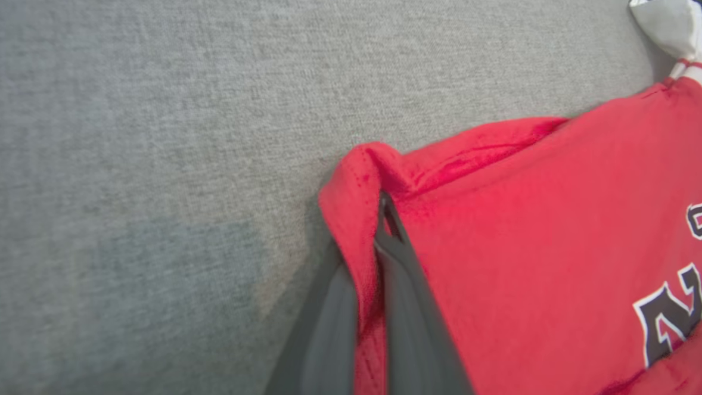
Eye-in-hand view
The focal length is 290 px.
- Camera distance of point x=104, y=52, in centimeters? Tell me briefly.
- 7.9 cm.
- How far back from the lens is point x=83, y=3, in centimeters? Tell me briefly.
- About 7.9 cm from the camera.
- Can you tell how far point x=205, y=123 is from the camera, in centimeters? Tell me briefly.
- 8.5 cm from the camera.
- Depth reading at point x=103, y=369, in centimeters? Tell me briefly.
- Maybe 7.0 cm.
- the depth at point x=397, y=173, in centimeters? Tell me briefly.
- I'd say 9.6 cm.
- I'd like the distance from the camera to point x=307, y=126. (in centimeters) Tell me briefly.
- The camera is 9.5 cm from point x=307, y=126.
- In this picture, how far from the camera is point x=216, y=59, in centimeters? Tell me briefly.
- The camera is 8.8 cm from point x=216, y=59.
